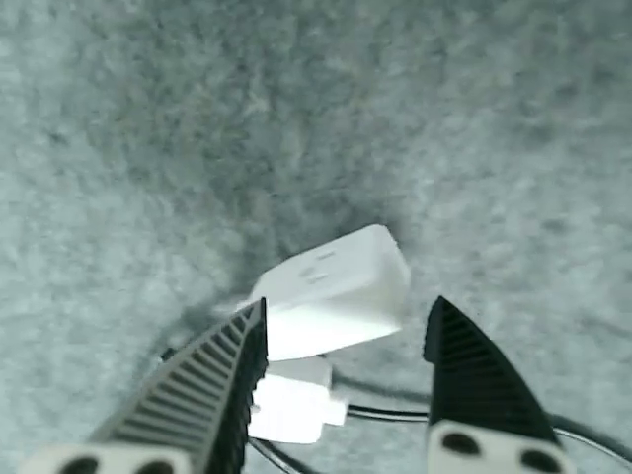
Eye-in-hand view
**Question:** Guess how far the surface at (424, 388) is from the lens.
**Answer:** Depth: 6.7 in.

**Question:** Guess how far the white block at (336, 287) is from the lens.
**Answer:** Depth: 5.2 in.

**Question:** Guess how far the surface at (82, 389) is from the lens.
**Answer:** Depth: 8.1 in.

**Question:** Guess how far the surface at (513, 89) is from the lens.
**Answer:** Depth: 5.1 in.

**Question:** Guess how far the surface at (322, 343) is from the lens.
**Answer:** Depth: 5.5 in.

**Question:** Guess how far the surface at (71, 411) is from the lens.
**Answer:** Depth: 8.4 in.

